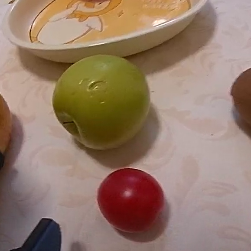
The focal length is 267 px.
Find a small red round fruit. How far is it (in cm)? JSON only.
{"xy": [131, 199], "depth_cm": 12.1}
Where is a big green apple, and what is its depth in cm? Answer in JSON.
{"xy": [100, 99], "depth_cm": 12.6}
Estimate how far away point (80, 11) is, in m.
0.242
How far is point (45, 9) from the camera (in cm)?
25.1
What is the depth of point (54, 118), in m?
0.178
